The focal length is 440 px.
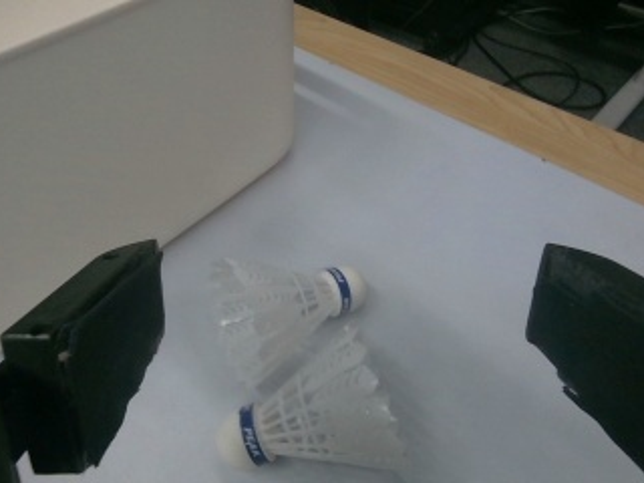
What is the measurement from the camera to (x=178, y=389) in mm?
219

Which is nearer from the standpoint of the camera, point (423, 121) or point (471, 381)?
point (471, 381)

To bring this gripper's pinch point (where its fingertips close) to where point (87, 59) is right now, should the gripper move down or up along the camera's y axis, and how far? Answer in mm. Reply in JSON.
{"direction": "up", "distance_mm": 74}

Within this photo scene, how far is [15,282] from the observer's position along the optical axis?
0.194 m

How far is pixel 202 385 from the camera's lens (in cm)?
22.0

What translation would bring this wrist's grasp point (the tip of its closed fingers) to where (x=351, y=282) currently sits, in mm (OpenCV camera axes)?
(12, 15, 120)

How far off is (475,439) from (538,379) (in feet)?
0.154

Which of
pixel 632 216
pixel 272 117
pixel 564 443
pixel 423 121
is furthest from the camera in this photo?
pixel 423 121

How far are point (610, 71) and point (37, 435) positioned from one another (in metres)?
1.864

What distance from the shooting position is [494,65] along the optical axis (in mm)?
1538

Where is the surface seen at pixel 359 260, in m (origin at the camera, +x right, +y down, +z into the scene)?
(0.022, 0.012, 0.267)

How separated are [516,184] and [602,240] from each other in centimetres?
6.3

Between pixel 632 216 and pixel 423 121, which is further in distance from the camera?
pixel 423 121

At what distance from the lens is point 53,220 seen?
0.189 m

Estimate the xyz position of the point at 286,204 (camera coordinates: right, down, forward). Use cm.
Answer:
(-2.4, -2.5, 29.4)

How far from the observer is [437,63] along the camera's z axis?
0.436m

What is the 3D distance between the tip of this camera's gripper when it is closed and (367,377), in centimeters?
7.3

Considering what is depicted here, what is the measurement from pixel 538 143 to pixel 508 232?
0.125m

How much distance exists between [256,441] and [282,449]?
0.038 ft

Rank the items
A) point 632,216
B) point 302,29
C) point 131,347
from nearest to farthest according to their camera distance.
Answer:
point 131,347 < point 632,216 < point 302,29

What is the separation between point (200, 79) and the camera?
0.205m

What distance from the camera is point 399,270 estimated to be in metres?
0.264

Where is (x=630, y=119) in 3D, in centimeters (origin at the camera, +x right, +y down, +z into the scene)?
(92.6, -36.6, 135.0)

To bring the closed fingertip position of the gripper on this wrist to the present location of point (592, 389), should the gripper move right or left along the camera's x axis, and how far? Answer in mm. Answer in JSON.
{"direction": "right", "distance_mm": 43}

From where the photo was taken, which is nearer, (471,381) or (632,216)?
(471,381)

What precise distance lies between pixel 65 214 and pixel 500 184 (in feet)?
0.874

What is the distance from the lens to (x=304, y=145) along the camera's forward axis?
329mm
